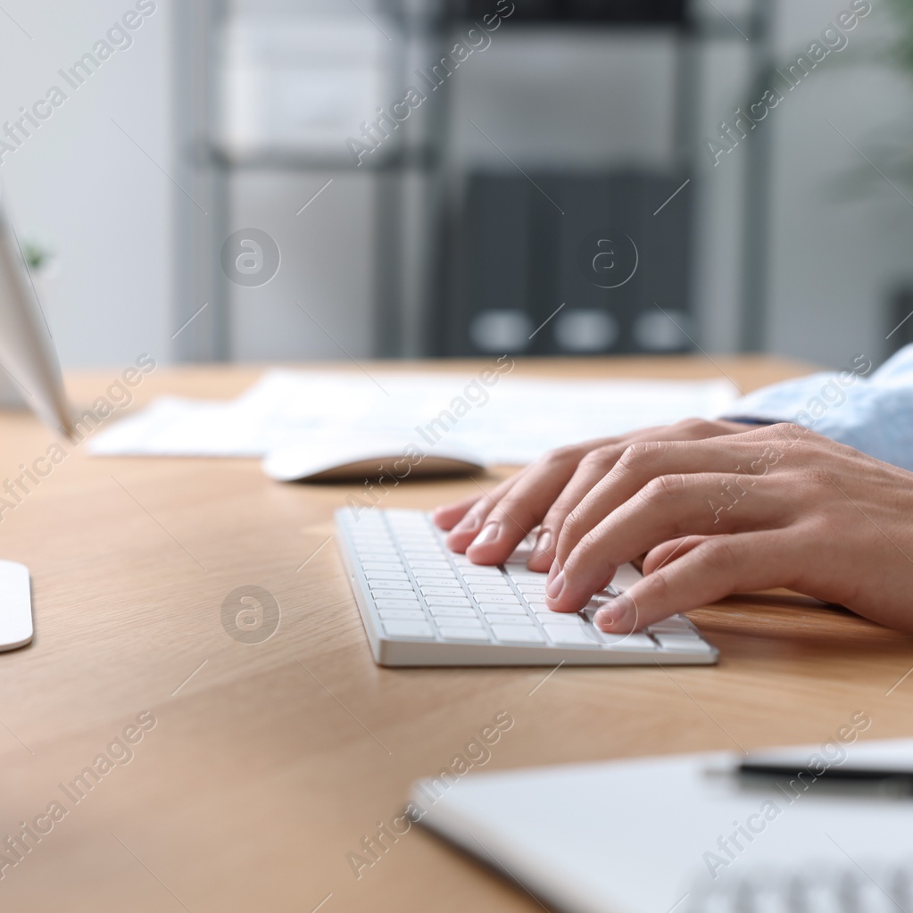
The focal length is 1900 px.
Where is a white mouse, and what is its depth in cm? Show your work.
Location: (367, 462)
Edge pixels: (261, 462), (484, 462)
Apparent size = 484 - 261 = 223 px
Real size: about 11.2 cm
Distance = focal length * real size / apparent size = 1900 * 11.2 / 223 = 95.4 cm
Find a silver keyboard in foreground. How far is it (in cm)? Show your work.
Location: (481, 605)
Edge pixels: (347, 568), (712, 662)
Apparent size = sqrt((712 - 347)^2 + (662 - 568)^2) = 377 px
Real size: about 13.9 cm
Distance = focal length * real size / apparent size = 1900 * 13.9 / 377 = 70.1 cm
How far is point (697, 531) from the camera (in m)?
0.722
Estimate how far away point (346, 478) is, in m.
0.957
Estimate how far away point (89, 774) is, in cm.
58.8
